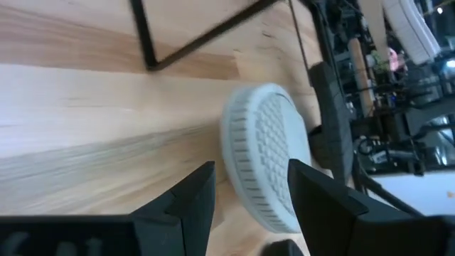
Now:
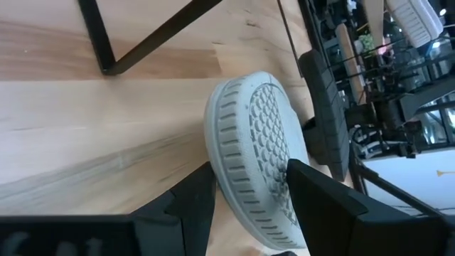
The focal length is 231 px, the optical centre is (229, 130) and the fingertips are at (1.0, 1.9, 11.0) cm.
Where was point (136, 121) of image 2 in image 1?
[169, 111]
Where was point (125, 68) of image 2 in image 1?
[164, 66]
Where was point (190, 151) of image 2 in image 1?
[208, 141]
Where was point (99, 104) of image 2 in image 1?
[141, 93]
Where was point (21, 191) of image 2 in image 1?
[84, 153]
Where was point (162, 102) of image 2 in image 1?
[189, 97]
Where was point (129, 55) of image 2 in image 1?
[171, 55]
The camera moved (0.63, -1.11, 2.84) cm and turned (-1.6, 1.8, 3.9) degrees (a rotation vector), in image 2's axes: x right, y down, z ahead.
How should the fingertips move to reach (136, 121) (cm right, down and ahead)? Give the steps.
Match in image 1: (169, 111)
Lens distortion: small
Corrected for the turn = (169, 111) rotated by (1.6, -1.8, -3.9) degrees = (160, 109)
Shift in x = 160 - 136 = 24 px
Pixels from centre = 160 - 229 = -69 px
Depth = (focal length * move right - pixels from centre * move ahead) / shift = (231 * 0.63 - (-69) * 2.84) / 24 = (145.53 - (-195.96)) / 24 = 341.49 / 24 = 14.2 cm
Right of the camera = (x - centre x) * depth / focal length = (136 - 229) * 14.2 / 231 = -5.7 cm
Down from the camera = (y - centre y) * depth / focal length = (121 - 130) * 14.2 / 231 = -0.6 cm
Offset = (right, down, depth) - fingertips = (-5.7, -0.6, 14.2) - (1.0, 1.9, 11.0) = (-6.7, -2.5, 3.2) cm
Between the fingers? no
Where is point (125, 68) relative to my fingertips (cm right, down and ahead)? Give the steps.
Match in image 1: (164, 66)
Lens distortion: small
Corrected for the turn = (164, 66) rotated by (1.6, -1.8, -3.9) degrees = (151, 63)
Shift in x = 151 - 125 = 26 px
Pixels from centre = 151 - 229 = -78 px
Depth = (focal length * move right - pixels from centre * move ahead) / shift = (231 * 0.63 - (-78) * 2.84) / 26 = (145.53 - (-221.52)) / 26 = 367.05 / 26 = 14.1 cm
Right of the camera = (x - centre x) * depth / focal length = (125 - 229) * 14.1 / 231 = -6.3 cm
Down from the camera = (y - centre y) * depth / focal length = (68 - 130) * 14.1 / 231 = -3.8 cm
Offset = (right, down, depth) - fingertips = (-6.3, -3.8, 14.1) - (1.0, 1.9, 11.0) = (-7.3, -5.7, 3.1) cm
Between the fingers? no
